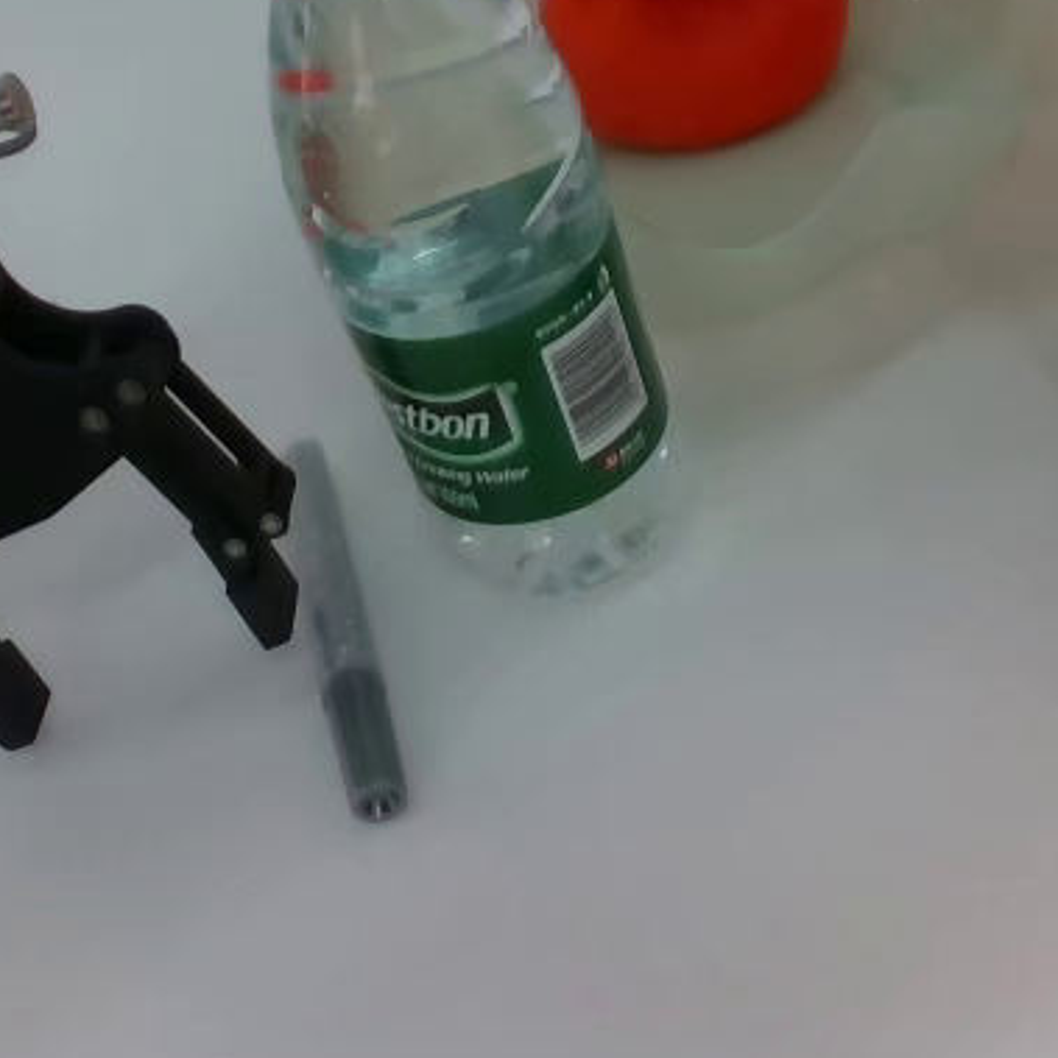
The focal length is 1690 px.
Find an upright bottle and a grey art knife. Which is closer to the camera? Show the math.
Upright bottle: pixel (473, 291), depth ≈ 30.5 cm
Grey art knife: pixel (341, 646), depth ≈ 35.8 cm
Depths: 30.5 < 35.8
Closer: upright bottle
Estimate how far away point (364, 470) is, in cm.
41.1
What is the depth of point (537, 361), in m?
0.314
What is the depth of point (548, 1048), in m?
0.289
